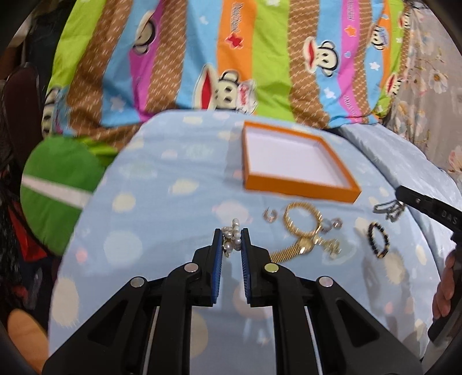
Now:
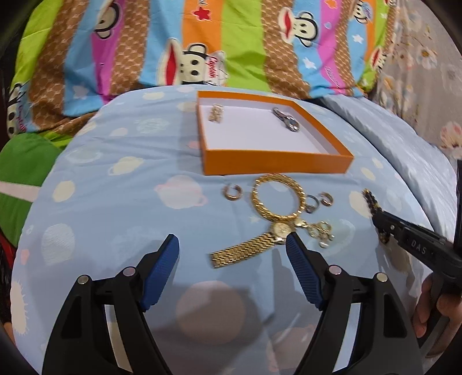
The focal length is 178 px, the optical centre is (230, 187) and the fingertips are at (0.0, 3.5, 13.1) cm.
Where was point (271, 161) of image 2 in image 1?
[299, 190]
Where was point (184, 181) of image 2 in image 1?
[234, 204]
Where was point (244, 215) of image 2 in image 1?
[279, 233]
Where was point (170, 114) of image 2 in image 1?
[213, 142]
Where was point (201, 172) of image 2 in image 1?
[246, 198]
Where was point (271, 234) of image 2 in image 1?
[296, 246]
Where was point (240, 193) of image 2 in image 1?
[276, 216]
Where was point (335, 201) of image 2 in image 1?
[344, 225]
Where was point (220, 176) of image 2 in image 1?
[260, 201]
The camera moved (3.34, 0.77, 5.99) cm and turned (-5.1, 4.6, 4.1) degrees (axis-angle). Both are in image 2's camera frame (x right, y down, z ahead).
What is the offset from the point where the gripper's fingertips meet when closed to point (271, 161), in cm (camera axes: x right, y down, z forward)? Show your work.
In image 1: (299, 190)
Lens distortion: too large to triangulate
Depth by eye ≈ 18.3 cm
Right of the camera ≈ 4.3 cm
Down from the camera ≈ -2.8 cm
From the fingertips = (right, down, depth) − fingertips = (4.3, -2.8, 18.3) − (0.0, 3.5, 13.1) = (4.3, -6.3, 5.2) cm
Would closing now pinch that exact spot? no
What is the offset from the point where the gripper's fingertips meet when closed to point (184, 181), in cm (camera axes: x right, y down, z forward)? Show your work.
In image 1: (234, 204)
Lens distortion: small
Without the rotation = (234, 204) rotated by (5.1, -4.6, -4.1) degrees = (220, 188)
Disparity in x = 220 − 184 = 36 px
Pixels from centre = 220 − 230 = -10 px
Depth = (focal length × move right − pixels from centre × move ahead) / disparity = (178 × 3.34 − (-10) × 5.99) / 36 = (594.52 − (-59.9)) / 36 = 654.42 / 36 = 18.2 cm
Right of the camera ≈ -4.9 cm
Down from the camera ≈ -0.6 cm
From the fingertips = (right, down, depth) − fingertips = (-4.9, -0.6, 18.2) − (0.0, 3.5, 13.1) = (-4.9, -4.1, 5.1) cm
Would closing now pinch that exact spot? no
